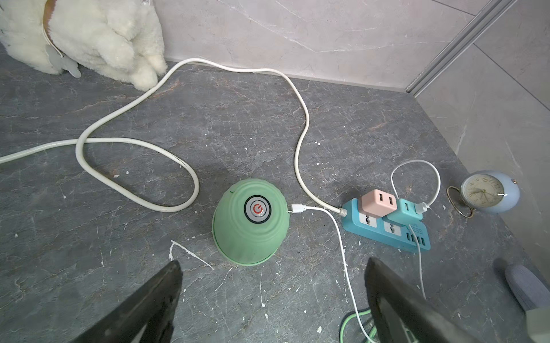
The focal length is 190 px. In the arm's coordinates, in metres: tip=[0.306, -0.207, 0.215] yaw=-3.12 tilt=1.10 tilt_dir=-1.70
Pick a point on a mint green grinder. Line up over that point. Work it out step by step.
Mint green grinder: pixel (251, 219)
Spot straight below the gripper: (232, 294)
Offset right in the image ≈ 0.000 m
Offset up in the image ≈ 0.056 m
Image right, in the arm's axes = (cos(yaw), sin(yaw)) = (cos(-3.12), sin(-3.12)) = (-1.000, -0.022)
Image up, in the arm's axes = (-sin(yaw), cos(yaw)) = (0.022, -1.000)
Move = offset right · image right + offset up · image up = 0.000 · (-1.000, -0.022) + 0.056 · (0.022, -1.000) = (0.001, -0.056) m
Target = tip + move = (0.306, -0.207) + (0.001, -0.056) = (0.307, -0.263) m
Length of the move = √(0.001² + (-0.056)²) = 0.056 m
Lined up to begin with (within 0.02 m)? 0.056 ≥ 0.02, so no
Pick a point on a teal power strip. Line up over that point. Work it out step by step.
Teal power strip: pixel (379, 230)
Spot straight below the gripper: (232, 294)
Offset right in the image ≈ 0.238 m
Offset up in the image ≈ 0.088 m
Image right, in the arm's axes = (cos(yaw), sin(yaw)) = (cos(-3.12), sin(-3.12)) = (-1.000, -0.022)
Image up, in the arm's axes = (-sin(yaw), cos(yaw)) = (0.022, -1.000)
Move = offset right · image right + offset up · image up = 0.238 · (-1.000, -0.022) + 0.088 · (0.022, -1.000) = (-0.236, -0.093) m
Target = tip + move = (0.306, -0.207) + (-0.236, -0.093) = (0.070, -0.300) m
Length of the move = √((-0.236)² + (-0.093)²) = 0.254 m
Lined up to begin with (within 0.02 m)? 0.254 ≥ 0.02, so no
